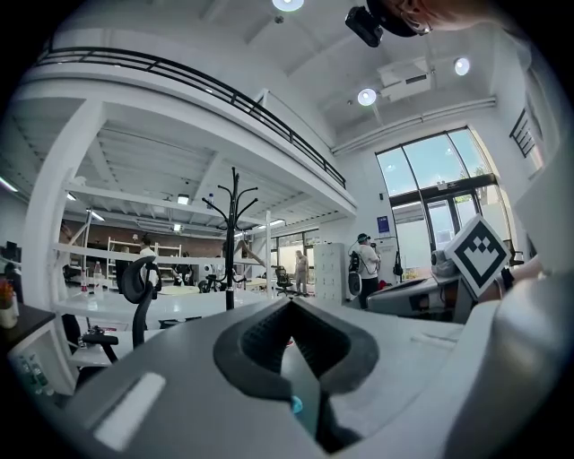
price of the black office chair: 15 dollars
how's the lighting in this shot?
bright, with daylight and ceiling lights
Give me the difference in range between the spot at pixel (360, 176) and the spot at pixel (317, 196), the first being farther. Use feet.
4.0 feet.
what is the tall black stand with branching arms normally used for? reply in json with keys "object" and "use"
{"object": "coat stand", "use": "hanging coats, hats and bags"}
distance from camera to the spot at pixel (327, 178) in feet?
8.2 feet.
Guess how far the rack at (230, 241) is from the lens. Use feet.
2.6 feet.
I'm wondering how far the spot at pixel (232, 258) is from the rack at (230, 241). Use feet.
0.3 feet.
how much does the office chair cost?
the office chair costs 15 dollars.
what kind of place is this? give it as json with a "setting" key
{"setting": "large indoor workspace with a mezzanine"}
